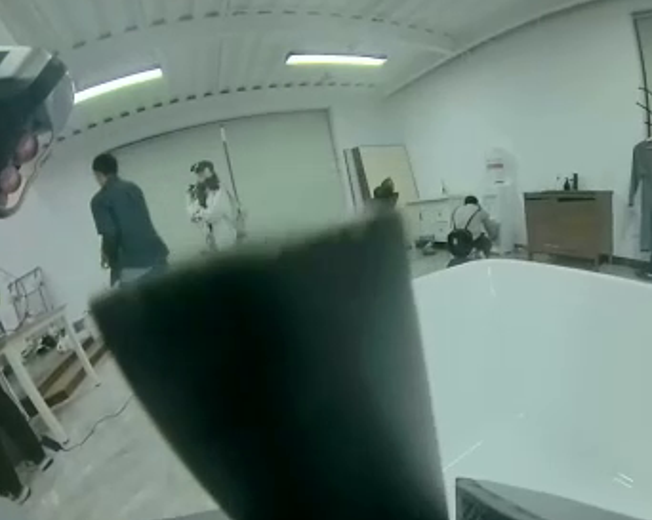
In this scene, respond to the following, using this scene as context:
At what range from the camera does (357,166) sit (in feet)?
14.944

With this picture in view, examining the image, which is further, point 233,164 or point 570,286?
point 233,164

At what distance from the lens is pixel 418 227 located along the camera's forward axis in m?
4.125

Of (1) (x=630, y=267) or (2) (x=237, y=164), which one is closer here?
(1) (x=630, y=267)

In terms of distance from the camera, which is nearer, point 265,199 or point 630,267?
point 630,267

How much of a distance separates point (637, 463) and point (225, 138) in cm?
503.0

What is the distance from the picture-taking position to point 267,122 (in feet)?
14.643

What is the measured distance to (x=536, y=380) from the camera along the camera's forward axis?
19.58 inches

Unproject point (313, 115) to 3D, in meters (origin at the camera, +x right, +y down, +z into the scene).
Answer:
(-0.267, -2.259, 4.623)

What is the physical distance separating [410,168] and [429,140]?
0.617 metres

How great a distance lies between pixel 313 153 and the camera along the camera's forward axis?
4.696 meters

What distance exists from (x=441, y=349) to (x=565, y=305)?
301 mm

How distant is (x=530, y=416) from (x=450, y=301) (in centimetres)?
35.7

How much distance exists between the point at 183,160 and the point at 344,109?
2428 mm

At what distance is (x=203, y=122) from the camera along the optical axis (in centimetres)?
414.1

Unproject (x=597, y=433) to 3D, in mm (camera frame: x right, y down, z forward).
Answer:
(523, 320, 325)

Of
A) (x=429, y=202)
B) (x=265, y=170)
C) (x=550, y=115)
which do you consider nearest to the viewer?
(x=550, y=115)

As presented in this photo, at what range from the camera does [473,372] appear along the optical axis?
59.2 centimetres

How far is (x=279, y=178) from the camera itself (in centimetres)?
460.6

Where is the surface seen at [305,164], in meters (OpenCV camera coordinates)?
(-0.337, -1.474, 4.689)

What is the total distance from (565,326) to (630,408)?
0.218 m

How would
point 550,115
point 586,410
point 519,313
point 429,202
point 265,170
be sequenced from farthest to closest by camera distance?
1. point 265,170
2. point 429,202
3. point 550,115
4. point 519,313
5. point 586,410

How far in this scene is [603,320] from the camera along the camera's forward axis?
0.377 meters
